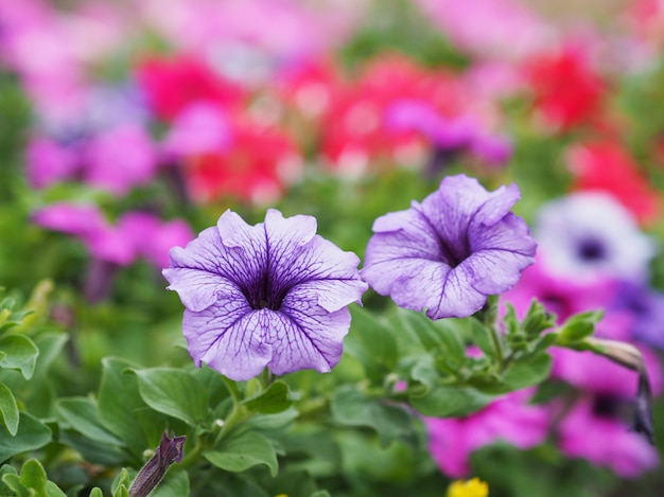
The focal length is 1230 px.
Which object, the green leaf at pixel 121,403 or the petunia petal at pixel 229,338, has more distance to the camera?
green leaf
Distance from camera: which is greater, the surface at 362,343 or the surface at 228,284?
surface at 362,343
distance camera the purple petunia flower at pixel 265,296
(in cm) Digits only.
47.2
